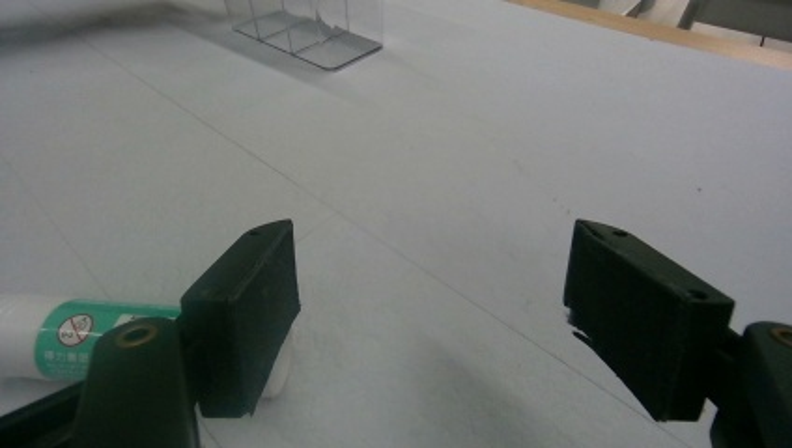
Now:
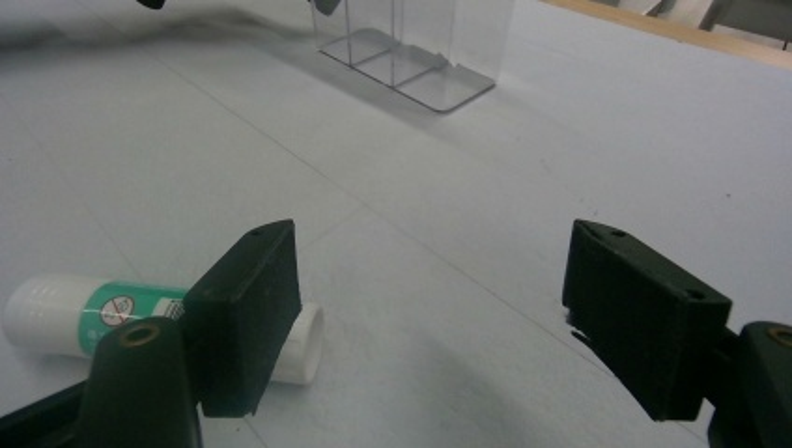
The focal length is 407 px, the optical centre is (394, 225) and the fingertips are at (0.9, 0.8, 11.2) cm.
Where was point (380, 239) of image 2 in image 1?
[351, 246]
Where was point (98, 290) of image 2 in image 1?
[56, 308]
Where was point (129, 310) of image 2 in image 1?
[88, 328]
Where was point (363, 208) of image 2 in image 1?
[335, 215]
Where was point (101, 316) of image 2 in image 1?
[59, 335]
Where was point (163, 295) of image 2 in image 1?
[123, 312]
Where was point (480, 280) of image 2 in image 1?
[453, 284]
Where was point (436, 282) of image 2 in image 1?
[408, 288]
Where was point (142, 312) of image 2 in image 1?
[102, 329]
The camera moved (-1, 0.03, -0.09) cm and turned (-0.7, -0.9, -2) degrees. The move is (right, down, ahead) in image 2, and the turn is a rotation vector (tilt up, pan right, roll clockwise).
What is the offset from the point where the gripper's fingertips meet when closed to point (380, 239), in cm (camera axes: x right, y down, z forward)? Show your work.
Same point in image 1: (351, 246)
Lens distortion: small
With the camera's turn undone = (351, 246) rotated by (0.7, 0.9, 2) degrees = (357, 240)
Parallax in x = 357 - 380 = -23 px
Pixels from centre = 357 - 394 = -37 px
Depth = (focal length · move right - pixels from centre · move ahead) / parallax = (407 · (-1) - (-37) · (-0.09)) / (-23) = (-407 - 3.33) / (-23) = -410.33 / (-23) = 17.8 cm
Right of the camera = (x - centre x) · depth / focal length = (380 - 394) · 17.8 / 407 = -0.6 cm
Down from the camera = (y - centre y) · depth / focal length = (239 - 225) · 17.8 / 407 = 0.6 cm
From the fingertips = (right, down, depth) - fingertips = (-0.6, 0.6, 17.8) - (0.9, 0.8, 11.2) = (-1.5, -0.2, 6.6) cm
Would the fingertips close on that exact spot? no
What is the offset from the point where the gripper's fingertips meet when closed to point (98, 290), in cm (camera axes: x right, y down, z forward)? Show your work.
Same point in image 1: (56, 308)
Lens distortion: small
With the camera's turn undone = (56, 308) rotated by (0.7, 0.9, 2) degrees = (65, 290)
Parallax in x = 65 - 98 = -33 px
Pixels from centre = 65 - 394 = -329 px
Depth = (focal length · move right - pixels from centre · move ahead) / parallax = (407 · (-1) - (-329) · (-0.09)) / (-33) = (-407 - 29.61) / (-33) = -436.61 / (-33) = 13.2 cm
Right of the camera = (x - centre x) · depth / focal length = (98 - 394) · 13.2 / 407 = -9.6 cm
Down from the camera = (y - centre y) · depth / focal length = (290 - 225) · 13.2 / 407 = 2.1 cm
From the fingertips = (right, down, depth) - fingertips = (-9.6, 2.1, 13.2) - (0.9, 0.8, 11.2) = (-10.5, 1.3, 2.0) cm
Would the fingertips close on that exact spot? no
